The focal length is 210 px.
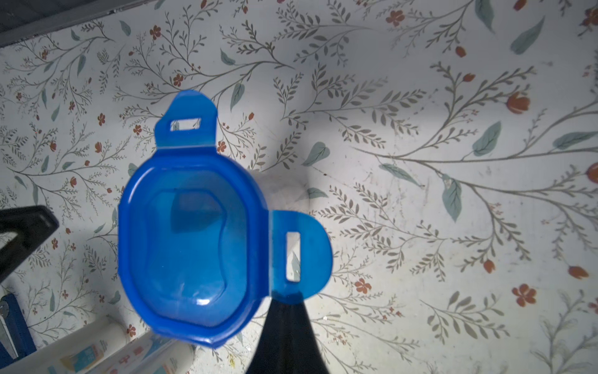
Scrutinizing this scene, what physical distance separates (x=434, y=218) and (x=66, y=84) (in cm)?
55.4

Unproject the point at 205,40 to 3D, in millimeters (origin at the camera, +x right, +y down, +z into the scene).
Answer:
(-108, -171, 269)

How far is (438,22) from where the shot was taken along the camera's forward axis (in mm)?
198

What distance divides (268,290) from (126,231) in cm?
7.2

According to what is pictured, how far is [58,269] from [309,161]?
0.449 meters

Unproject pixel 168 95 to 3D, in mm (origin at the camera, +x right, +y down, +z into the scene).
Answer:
(-165, -112, 285)

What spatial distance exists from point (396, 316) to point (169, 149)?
0.239m

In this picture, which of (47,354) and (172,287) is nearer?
(172,287)

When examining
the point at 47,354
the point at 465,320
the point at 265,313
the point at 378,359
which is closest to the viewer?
the point at 265,313

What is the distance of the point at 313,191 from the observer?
23.1 cm

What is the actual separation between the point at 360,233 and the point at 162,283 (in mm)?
179

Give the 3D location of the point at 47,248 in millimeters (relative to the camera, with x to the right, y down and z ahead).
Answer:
(-410, 103, 354)

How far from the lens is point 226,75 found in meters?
0.261

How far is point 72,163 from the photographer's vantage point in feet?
1.106

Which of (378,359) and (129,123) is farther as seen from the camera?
(129,123)

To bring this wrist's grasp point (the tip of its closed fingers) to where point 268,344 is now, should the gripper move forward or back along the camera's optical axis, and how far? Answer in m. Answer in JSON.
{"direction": "back", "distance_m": 0.030}

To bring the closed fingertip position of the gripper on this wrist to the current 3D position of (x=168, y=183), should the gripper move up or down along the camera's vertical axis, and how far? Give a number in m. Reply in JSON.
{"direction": "up", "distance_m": 0.051}

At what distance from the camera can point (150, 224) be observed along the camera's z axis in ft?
0.326

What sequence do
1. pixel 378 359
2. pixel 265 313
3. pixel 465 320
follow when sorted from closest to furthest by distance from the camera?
pixel 265 313
pixel 465 320
pixel 378 359

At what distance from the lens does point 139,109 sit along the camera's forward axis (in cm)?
29.9

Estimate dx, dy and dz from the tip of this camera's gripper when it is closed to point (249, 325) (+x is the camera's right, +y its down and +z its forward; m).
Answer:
(-0.047, 0.103, 0.149)

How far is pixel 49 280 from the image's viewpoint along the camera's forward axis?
13.90 inches

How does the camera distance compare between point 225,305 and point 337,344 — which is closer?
point 225,305

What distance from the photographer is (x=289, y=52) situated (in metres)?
0.239

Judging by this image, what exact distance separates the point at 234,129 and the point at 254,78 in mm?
62

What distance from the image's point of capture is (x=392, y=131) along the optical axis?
0.209m

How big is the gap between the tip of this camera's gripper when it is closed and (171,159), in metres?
0.082
